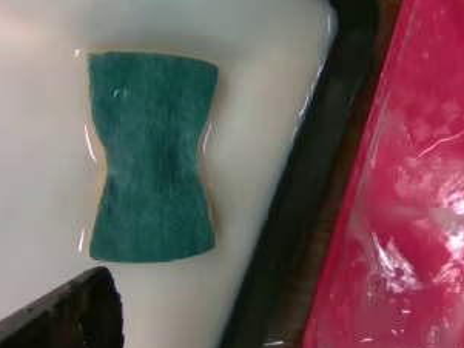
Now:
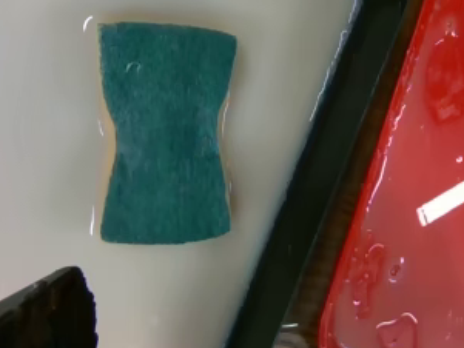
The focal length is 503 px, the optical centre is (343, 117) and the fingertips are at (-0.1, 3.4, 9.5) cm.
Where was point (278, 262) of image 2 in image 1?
[261, 278]
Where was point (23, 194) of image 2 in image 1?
[16, 216]
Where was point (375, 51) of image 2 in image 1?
[349, 75]
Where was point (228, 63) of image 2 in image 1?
[210, 90]
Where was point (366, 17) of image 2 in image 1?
[339, 43]
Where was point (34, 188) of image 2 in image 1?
[26, 210]
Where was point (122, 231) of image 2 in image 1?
[110, 249]
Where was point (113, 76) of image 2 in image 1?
[101, 102]
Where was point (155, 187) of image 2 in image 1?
[141, 207]
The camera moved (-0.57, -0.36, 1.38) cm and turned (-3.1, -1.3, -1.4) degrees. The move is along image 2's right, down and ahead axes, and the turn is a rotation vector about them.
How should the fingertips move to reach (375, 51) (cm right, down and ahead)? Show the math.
Match in image 1: (349, 75)
Lens distortion: small
Corrected for the turn = (349, 75) rotated by (3.1, 1.3, 1.4) degrees = (362, 48)
Disparity in x = 362 - 375 = -13 px
Pixels from centre = 362 - 343 = 19 px
Depth = (focal length * move right - pixels from centre * move ahead) / disparity = (503 * (-0.57) - 19 * 1.38) / (-13) = (-286.71 - 26.22) / (-13) = -312.93 / (-13) = 24.1 cm
Right of the camera = (x - centre x) * depth / focal length = (375 - 343) * 24.1 / 503 = 1.5 cm
Down from the camera = (y - centre y) * depth / focal length = (51 - 117) * 24.1 / 503 = -3.2 cm
Offset = (right, down, depth) - fingertips = (1.5, -3.2, 24.1) - (-0.1, 3.4, 9.5) = (1.6, -6.6, 14.6) cm
Between the fingers? no
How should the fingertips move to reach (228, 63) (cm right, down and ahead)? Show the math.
Match in image 1: (210, 90)
Lens distortion: small
Corrected for the turn = (210, 90) rotated by (3.1, 1.3, 1.4) degrees = (223, 60)
Disparity in x = 223 - 228 = -5 px, too small to triangulate
Depth ≈ 21.3 cm
Right of the camera = (x - centre x) * depth / focal length = (228 - 343) * 21.3 / 503 = -4.9 cm
Down from the camera = (y - centre y) * depth / focal length = (63 - 117) * 21.3 / 503 = -2.3 cm
Offset = (right, down, depth) - fingertips = (-4.9, -2.3, 21.3) - (-0.1, 3.4, 9.5) = (-4.8, -5.7, 11.8) cm
Between the fingers? no
